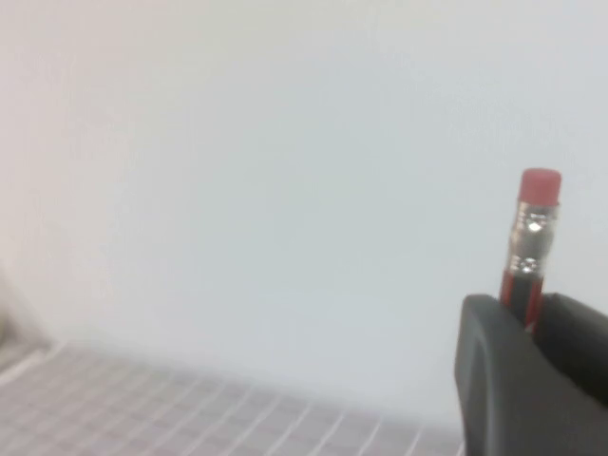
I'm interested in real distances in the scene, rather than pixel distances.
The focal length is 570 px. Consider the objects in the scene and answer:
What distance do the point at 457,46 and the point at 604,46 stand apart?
94 millimetres

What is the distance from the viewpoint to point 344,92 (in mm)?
477

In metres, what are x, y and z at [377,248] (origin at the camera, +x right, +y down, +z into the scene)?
(0.073, 0.013, 0.518)

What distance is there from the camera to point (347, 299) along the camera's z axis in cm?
55.7

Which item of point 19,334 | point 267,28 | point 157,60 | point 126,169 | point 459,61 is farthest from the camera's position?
point 19,334

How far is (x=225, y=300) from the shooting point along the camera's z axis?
2.111ft

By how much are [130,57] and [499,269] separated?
40.3 centimetres

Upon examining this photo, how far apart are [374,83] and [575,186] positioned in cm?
16.8

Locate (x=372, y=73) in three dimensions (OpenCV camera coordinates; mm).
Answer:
(61, -128, 457)

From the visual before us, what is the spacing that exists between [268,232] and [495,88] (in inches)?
10.03

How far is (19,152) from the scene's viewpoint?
0.729 metres

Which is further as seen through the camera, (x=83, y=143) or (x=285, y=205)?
(x=83, y=143)

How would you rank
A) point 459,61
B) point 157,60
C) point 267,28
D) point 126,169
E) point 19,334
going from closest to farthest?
point 459,61, point 267,28, point 157,60, point 126,169, point 19,334

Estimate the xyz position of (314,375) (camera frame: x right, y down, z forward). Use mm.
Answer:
(20, 152, 617)

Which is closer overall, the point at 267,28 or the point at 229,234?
the point at 267,28

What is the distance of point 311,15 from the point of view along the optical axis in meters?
0.461

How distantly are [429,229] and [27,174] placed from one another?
1.730ft

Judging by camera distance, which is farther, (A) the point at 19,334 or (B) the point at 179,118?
(A) the point at 19,334

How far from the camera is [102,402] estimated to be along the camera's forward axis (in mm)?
717

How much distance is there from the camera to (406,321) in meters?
0.532

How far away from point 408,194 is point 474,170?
5.8 centimetres

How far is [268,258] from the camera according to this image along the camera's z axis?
587 millimetres

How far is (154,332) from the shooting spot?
0.733 metres
